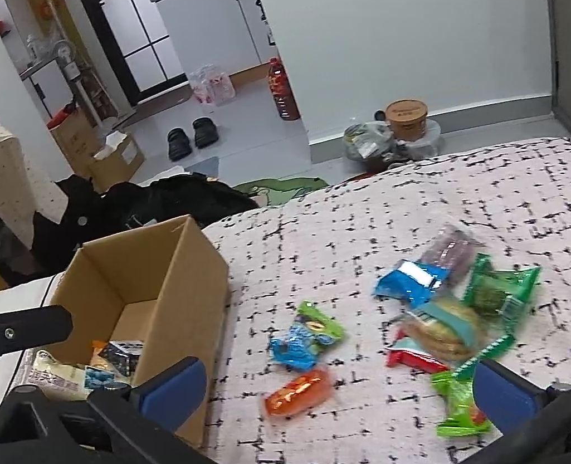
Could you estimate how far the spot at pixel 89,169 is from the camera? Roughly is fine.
1.9 m
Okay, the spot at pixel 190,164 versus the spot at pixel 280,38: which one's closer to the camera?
the spot at pixel 280,38
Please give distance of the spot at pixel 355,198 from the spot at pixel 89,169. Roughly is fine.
1.8 m
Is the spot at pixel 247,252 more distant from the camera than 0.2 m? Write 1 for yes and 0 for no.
1
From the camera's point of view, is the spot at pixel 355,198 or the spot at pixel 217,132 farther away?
the spot at pixel 217,132
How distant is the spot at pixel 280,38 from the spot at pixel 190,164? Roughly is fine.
0.8 m
